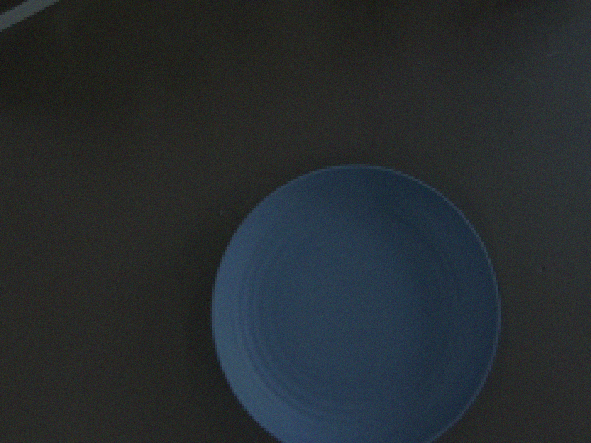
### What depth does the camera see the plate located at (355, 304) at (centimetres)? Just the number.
34.8

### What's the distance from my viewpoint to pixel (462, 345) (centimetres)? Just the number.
34.6

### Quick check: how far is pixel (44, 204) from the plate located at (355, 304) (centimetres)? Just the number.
25.8

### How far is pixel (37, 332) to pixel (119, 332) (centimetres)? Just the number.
6.1

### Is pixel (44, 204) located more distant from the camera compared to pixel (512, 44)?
no

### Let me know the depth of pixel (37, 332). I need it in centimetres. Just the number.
32.6

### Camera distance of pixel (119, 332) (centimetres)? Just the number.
33.1

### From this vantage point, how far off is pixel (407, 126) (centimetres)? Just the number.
37.2

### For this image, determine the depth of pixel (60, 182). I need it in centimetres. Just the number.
34.0

